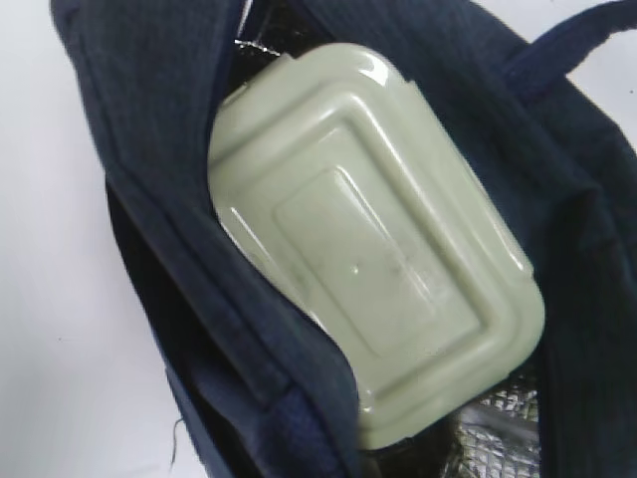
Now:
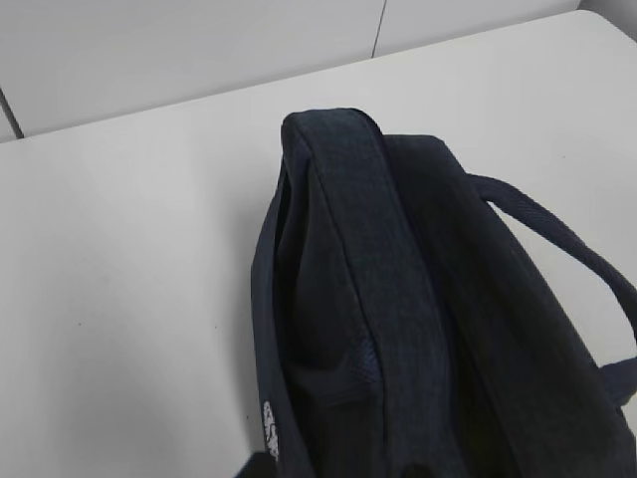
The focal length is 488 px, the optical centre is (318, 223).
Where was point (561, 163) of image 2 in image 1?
out of view
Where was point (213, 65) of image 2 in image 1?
out of view
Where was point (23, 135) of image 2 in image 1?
out of view
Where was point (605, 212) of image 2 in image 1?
out of view
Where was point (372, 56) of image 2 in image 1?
out of view
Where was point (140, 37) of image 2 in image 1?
out of view
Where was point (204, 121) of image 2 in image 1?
out of view
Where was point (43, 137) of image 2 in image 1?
out of view
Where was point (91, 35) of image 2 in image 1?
out of view
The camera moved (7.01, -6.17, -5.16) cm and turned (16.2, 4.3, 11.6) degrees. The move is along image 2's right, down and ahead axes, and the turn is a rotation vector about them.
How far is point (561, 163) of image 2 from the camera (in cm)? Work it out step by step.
In image 1: out of view, so can't triangulate
Depth ~ 52.5 cm
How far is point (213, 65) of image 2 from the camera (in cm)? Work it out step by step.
In image 1: out of view, so can't triangulate
Depth ~ 51.1 cm
